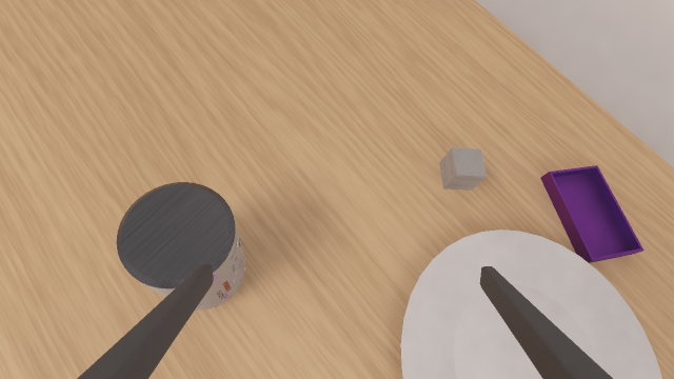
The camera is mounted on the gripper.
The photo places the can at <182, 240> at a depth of 0.238 m.
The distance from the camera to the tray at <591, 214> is 0.427 m.
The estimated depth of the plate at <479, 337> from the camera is 0.346 m.
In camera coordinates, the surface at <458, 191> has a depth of 0.417 m.
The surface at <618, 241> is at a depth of 0.417 m.
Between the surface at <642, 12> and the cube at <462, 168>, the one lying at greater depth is the surface at <642, 12>.
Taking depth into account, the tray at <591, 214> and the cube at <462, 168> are 0.174 m apart.
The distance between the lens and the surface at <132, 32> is 0.443 m.
